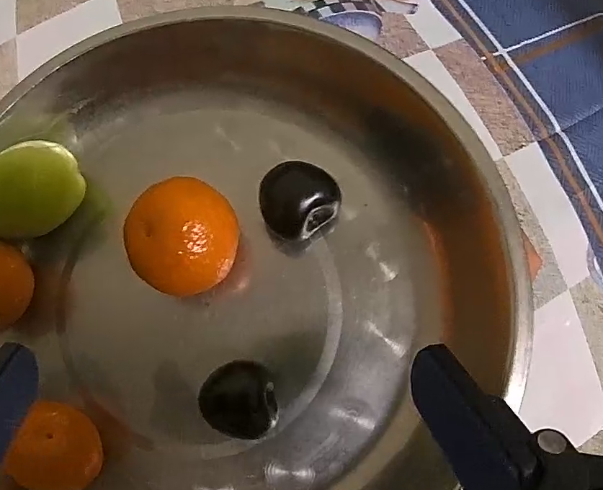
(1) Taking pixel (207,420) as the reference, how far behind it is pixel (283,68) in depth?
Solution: 1.2 inches
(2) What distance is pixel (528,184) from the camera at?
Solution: 6.7 inches
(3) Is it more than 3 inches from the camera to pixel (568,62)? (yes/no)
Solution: Yes
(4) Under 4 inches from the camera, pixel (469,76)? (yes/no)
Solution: No
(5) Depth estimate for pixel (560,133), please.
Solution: 7.0 inches
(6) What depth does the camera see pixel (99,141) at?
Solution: 7.0 inches
